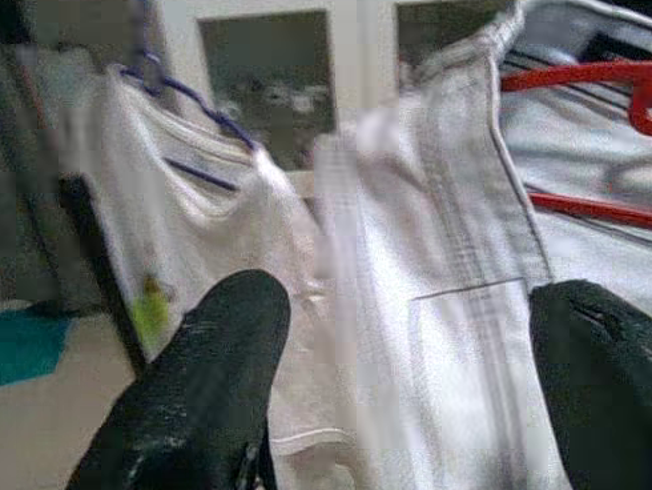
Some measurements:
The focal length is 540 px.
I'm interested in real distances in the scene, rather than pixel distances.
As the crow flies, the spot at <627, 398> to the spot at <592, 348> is 1 cm.
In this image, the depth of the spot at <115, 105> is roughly 51 cm.
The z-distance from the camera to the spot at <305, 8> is 94 cm.
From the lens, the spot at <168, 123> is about 48 cm away.
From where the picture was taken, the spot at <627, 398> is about 7 cm away.
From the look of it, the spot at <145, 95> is 48 cm from the camera.
